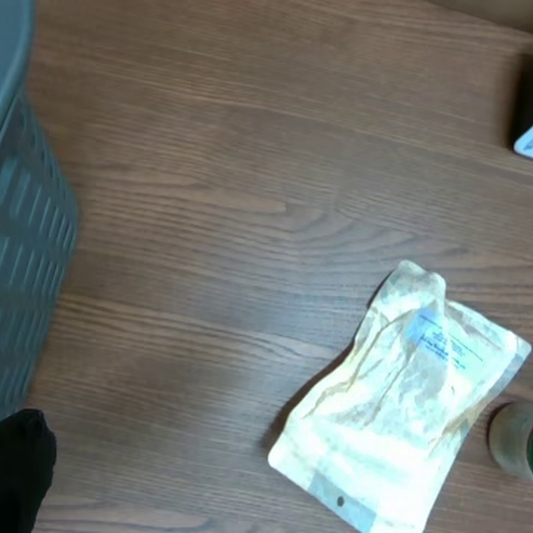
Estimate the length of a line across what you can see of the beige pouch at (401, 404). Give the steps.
Real span ≈ 12.3 cm
Edge pixels: (343, 363), (460, 446)
Apparent span = √((460 - 343)² + (446 - 363)²) = 143 px
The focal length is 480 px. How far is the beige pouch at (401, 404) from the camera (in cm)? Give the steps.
Depth = focal length · real span / apparent span = 480 · 12.3 / 143 = 41.3 cm
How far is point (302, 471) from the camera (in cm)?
39.4
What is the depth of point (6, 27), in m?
0.170
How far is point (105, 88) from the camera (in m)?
0.447
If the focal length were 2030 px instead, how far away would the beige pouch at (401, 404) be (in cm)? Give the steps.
Depth = focal length · real span / apparent span = 2030 · 12.3 / 143 = 174.6 cm
